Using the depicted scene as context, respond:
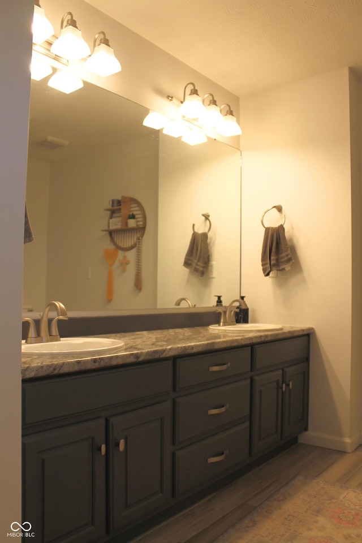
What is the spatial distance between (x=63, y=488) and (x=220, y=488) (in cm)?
106

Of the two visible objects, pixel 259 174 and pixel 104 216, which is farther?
pixel 259 174

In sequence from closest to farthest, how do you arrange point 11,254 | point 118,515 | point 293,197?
point 11,254 → point 118,515 → point 293,197

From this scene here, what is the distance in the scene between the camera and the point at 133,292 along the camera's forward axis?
255cm

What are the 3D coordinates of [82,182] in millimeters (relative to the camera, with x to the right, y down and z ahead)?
(-468, -422, 2285)

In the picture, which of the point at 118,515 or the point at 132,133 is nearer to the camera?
the point at 118,515

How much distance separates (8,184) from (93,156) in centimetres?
131

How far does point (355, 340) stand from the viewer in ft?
9.59

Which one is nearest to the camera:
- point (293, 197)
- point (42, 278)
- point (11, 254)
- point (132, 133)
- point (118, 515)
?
point (11, 254)

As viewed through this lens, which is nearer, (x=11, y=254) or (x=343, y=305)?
(x=11, y=254)

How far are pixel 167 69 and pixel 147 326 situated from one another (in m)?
1.45

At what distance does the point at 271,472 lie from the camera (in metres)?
2.51

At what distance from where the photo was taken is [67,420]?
149 cm

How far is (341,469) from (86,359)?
5.73 feet

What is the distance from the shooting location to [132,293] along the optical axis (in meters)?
2.54

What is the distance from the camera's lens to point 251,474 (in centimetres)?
247

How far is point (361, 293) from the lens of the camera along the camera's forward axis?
2.97 metres

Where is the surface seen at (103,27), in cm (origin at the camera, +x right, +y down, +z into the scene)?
(-38, -119, 235)

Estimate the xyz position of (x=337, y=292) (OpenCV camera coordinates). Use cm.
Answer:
(95, 12, 292)

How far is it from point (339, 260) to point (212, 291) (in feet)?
2.63

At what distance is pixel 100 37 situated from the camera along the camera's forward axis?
2.23 meters

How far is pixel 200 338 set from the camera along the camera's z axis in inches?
88.0

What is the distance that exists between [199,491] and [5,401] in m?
1.35
